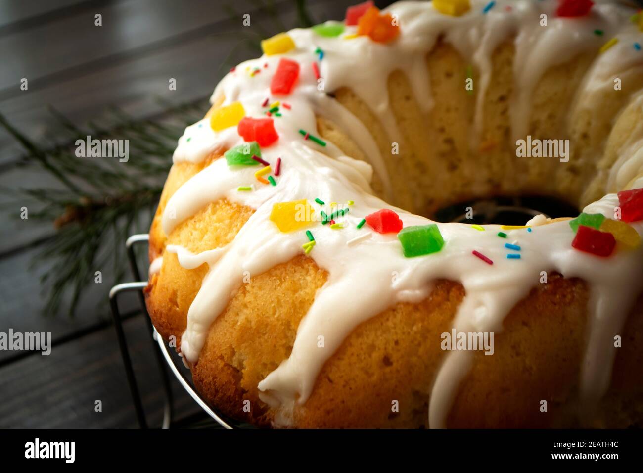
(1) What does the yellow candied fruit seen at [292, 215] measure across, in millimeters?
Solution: Approx. 9 mm.
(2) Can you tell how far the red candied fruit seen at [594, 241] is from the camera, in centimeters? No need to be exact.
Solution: Approx. 31 cm.
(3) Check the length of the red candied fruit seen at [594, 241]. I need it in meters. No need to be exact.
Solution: Approx. 0.01 m.
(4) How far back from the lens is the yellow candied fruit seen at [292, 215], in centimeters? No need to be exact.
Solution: Approx. 33 cm.
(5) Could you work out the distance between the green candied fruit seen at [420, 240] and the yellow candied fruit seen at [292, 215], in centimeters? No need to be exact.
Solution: Approx. 4 cm.
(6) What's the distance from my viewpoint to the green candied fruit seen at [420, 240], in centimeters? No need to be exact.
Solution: Approx. 31 cm.
